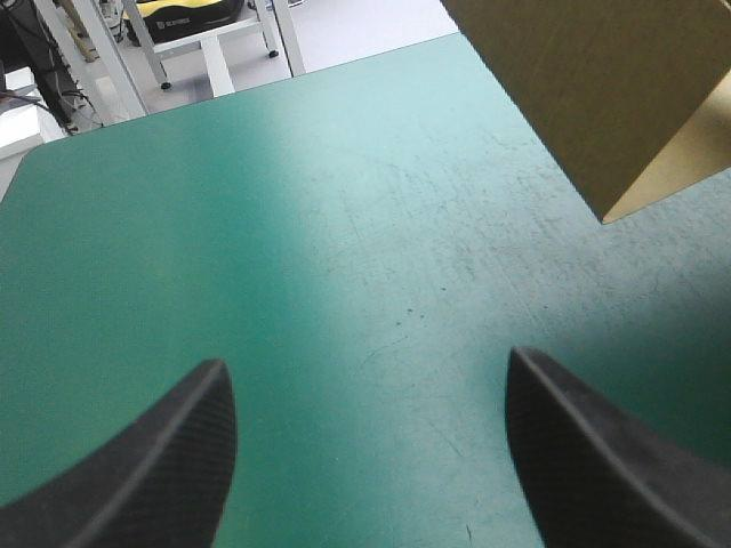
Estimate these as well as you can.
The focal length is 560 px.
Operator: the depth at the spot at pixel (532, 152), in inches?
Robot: About 20.3 inches from the camera.
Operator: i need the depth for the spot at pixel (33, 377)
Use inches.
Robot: Around 16.1 inches.
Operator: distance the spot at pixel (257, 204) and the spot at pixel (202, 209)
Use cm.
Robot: The distance is about 5.4 centimetres.
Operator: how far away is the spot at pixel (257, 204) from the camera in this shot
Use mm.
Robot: It's 527 millimetres away.
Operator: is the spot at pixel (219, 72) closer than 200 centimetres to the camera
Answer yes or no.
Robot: No.
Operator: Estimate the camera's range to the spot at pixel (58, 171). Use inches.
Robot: Depth: 25.2 inches.
